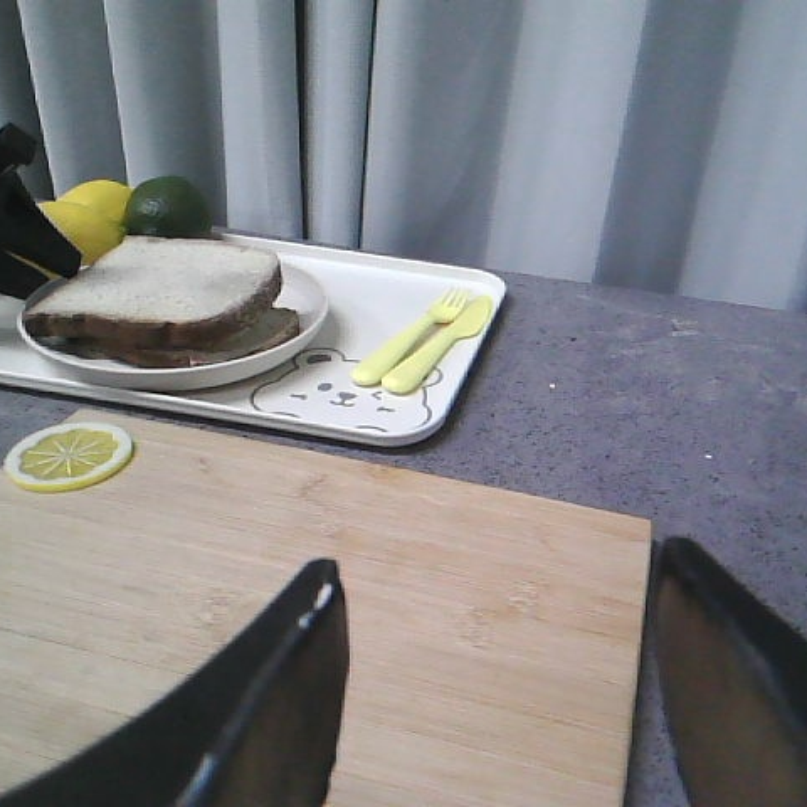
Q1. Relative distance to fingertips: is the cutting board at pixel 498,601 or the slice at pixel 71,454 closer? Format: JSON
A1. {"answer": "cutting board"}

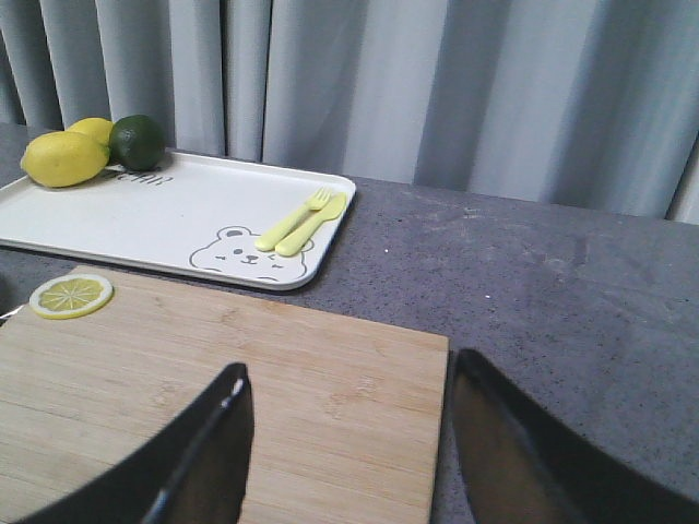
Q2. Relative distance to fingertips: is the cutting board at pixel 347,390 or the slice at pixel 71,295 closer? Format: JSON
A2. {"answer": "cutting board"}

